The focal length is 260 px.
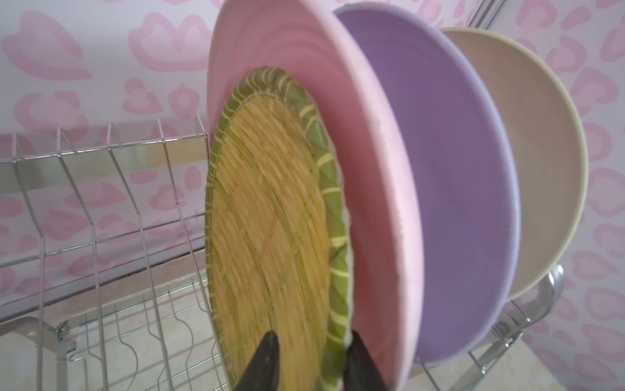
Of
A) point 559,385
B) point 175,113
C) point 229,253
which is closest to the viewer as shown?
point 229,253

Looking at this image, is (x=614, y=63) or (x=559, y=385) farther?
(x=559, y=385)

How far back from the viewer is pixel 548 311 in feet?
0.607

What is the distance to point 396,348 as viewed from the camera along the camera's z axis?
76 mm

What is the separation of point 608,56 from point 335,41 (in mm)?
653

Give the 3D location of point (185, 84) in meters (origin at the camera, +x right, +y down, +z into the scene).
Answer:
(-0.171, -0.140, 0.355)

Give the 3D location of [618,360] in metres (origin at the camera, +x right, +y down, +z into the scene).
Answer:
(0.620, 0.312, 0.540)

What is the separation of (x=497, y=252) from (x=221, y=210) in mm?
163

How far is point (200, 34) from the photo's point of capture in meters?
0.324

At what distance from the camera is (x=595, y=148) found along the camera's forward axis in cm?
49.7

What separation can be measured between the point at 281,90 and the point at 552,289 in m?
0.214

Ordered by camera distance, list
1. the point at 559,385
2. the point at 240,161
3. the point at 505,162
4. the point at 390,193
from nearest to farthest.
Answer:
the point at 390,193
the point at 505,162
the point at 240,161
the point at 559,385

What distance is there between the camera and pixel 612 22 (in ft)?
1.450

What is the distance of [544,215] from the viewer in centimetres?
15.3

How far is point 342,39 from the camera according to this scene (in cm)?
7.4

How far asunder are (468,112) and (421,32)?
35 millimetres

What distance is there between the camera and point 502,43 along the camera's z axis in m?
0.154

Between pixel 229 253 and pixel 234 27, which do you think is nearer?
pixel 234 27

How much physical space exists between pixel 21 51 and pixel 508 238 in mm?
409

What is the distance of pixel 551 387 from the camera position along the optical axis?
1.855 feet

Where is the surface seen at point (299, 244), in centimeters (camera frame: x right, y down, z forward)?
(-0.6, 2.0, 11.6)

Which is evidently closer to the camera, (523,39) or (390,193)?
(390,193)

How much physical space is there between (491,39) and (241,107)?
152 millimetres
